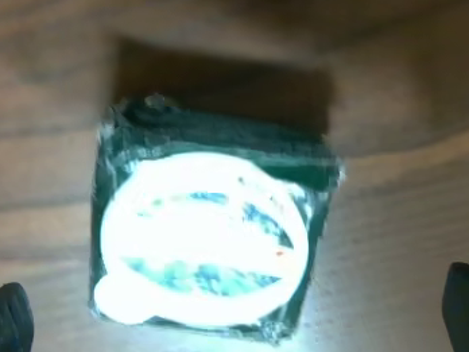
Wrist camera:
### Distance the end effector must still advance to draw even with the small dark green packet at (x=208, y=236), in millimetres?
18 millimetres.

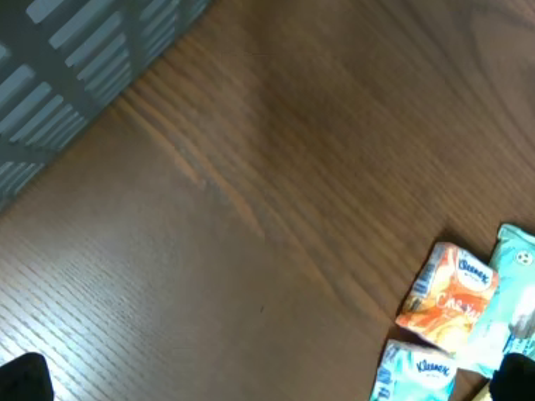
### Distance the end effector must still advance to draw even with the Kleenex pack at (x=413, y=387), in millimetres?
179 millimetres.

